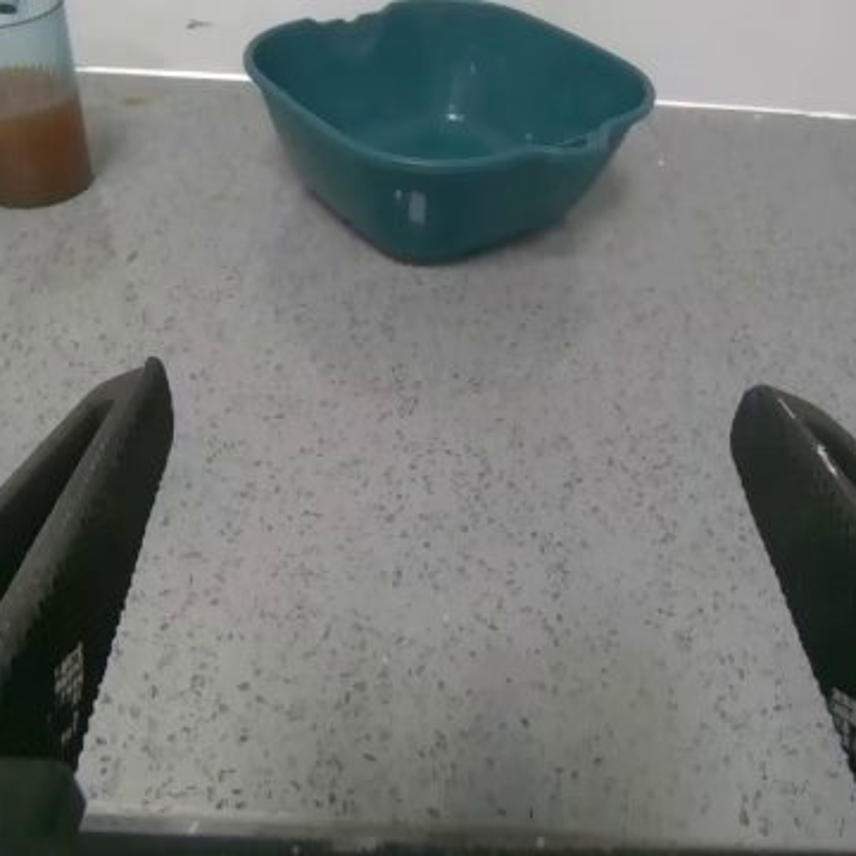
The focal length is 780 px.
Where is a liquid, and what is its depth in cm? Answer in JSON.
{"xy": [15, 110], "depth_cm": 43.2}
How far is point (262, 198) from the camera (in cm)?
50.0
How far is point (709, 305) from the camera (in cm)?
43.9
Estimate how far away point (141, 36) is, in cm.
60.4
